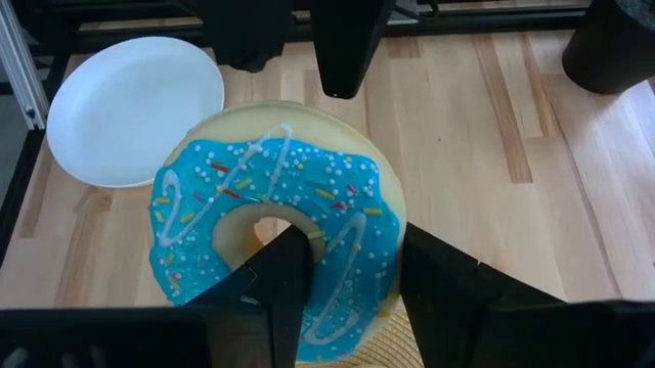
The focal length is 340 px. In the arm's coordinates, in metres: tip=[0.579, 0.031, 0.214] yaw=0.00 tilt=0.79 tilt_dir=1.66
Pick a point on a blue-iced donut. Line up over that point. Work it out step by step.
Blue-iced donut: at (271, 162)
Spot straight below the gripper: (358, 239)
Gap right in the picture ≈ -0.021 m
Gap up in the picture ≈ 0.011 m
Picture right, in the arm's axes = (cos(yaw), sin(yaw)) = (cos(0.00), sin(0.00)) = (1.000, 0.000)
Picture up, in the arm's axes = (-sin(yaw), cos(yaw)) = (0.000, 1.000)
Move = gap right * picture right + gap up * picture up = -0.021 * (1.000, 0.000) + 0.011 * (0.000, 1.000) = (-0.021, 0.011) m
New position = tip + move = (0.579, 0.031) + (-0.021, 0.011) = (0.558, 0.042) m
Distance to move = sqrt((-0.021)^2 + 0.011^2) = 0.024 m
Lined up already (within 0.02 m)? 0.024 >= 0.02, so no
